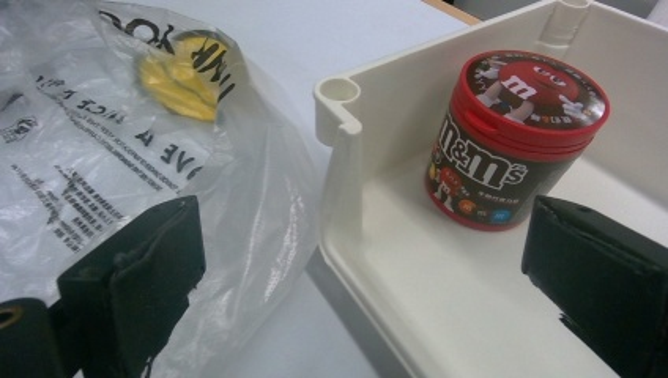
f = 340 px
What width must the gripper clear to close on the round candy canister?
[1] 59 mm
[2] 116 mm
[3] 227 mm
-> 1
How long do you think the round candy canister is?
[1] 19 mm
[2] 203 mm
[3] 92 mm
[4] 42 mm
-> 3
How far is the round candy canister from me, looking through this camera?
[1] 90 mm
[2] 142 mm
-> 2
